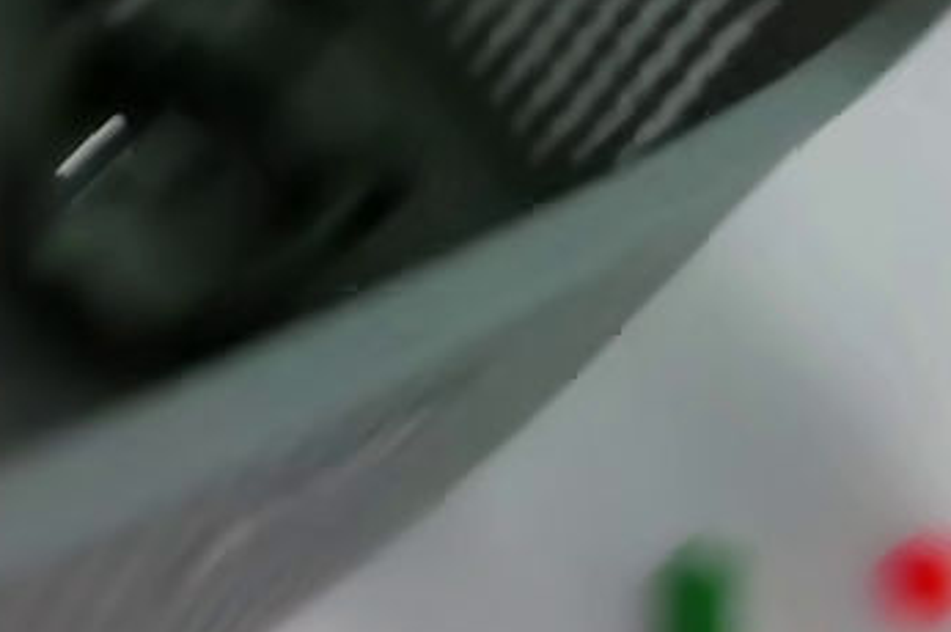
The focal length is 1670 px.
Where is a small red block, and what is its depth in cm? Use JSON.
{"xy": [924, 578], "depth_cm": 43.0}
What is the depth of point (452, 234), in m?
0.439
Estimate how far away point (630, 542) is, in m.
0.407
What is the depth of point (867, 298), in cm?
49.8
